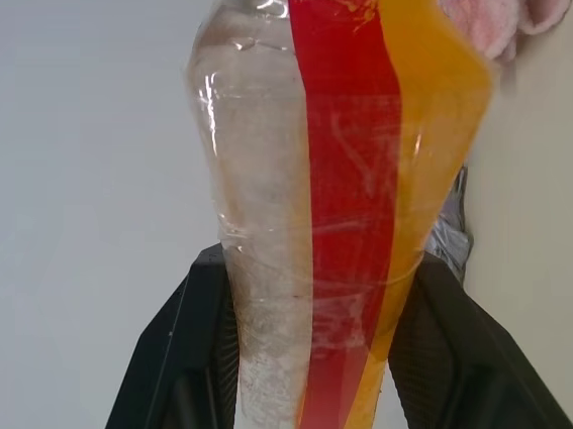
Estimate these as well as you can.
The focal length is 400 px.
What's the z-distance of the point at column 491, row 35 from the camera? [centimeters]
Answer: 34.7 cm.
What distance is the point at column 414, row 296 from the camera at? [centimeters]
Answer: 7.2 cm.
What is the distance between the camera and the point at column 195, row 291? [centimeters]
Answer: 7.0 cm.
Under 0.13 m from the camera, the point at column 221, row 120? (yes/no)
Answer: Yes.
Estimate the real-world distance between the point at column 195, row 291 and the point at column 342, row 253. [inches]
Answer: 1.0 in.
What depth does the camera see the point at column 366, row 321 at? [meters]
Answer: 0.073 m.
